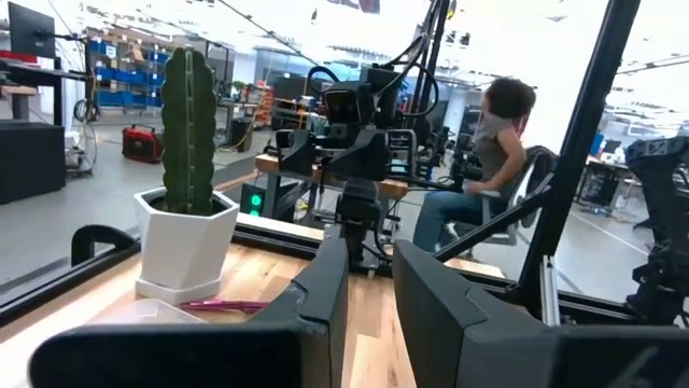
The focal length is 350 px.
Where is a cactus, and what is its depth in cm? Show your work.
Position in the image: (190, 128)
Edges: (164, 131), (214, 131)
Size in pixels = 214 - 164 = 50 px
True size ≈ 6.7 cm
Depth = focal length * true size / size in pixels = 350 * 6.7 / 50 = 46.9 cm
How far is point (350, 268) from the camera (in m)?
0.699
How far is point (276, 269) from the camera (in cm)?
66.1
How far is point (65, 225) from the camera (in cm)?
242.5
